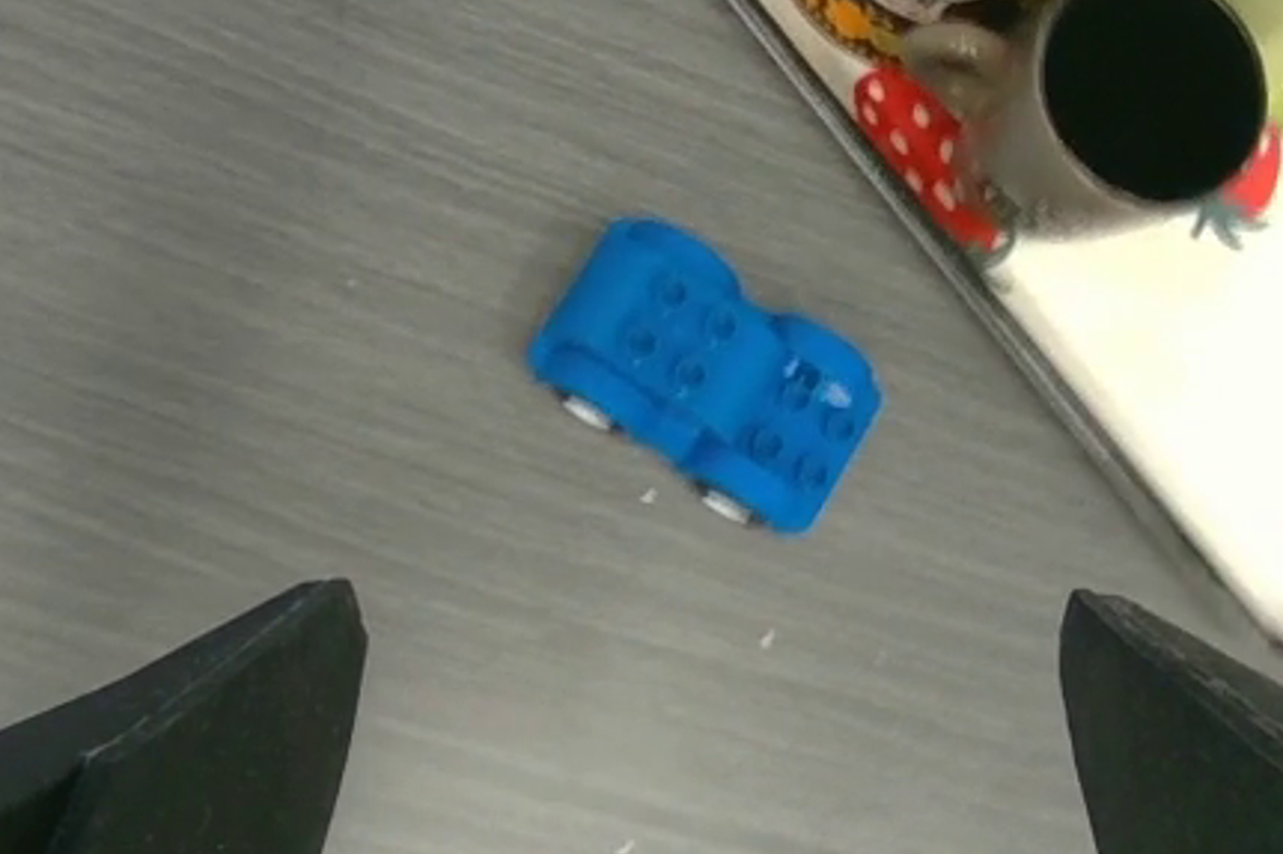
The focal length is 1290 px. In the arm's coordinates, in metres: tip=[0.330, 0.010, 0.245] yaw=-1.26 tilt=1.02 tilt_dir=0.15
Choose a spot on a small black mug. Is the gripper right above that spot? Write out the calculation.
Small black mug: at (1150, 87)
Going straight down, the gripper lands at: (510, 619)
Gap right in the image ≈ 0.168 m
Gap up in the image ≈ 0.149 m
Image right, in the arm's axes = (cos(yaw), sin(yaw)) = (cos(-1.26), sin(-1.26)) = (0.306, -0.952)
Image up, in the arm's axes = (-sin(yaw), cos(yaw)) = (0.952, 0.306)
Move = gap right · image right + gap up · image up = 0.168 · (0.306, -0.952) + 0.149 · (0.952, 0.306) = (0.193, -0.114) m
Target = tip + move = (0.330, 0.010) + (0.193, -0.114) = (0.523, -0.104) m
Distance to move = √(0.193² + (-0.114)²) = 0.224 m
Lined up (within 0.02 m)? 0.224 ≥ 0.02, so no
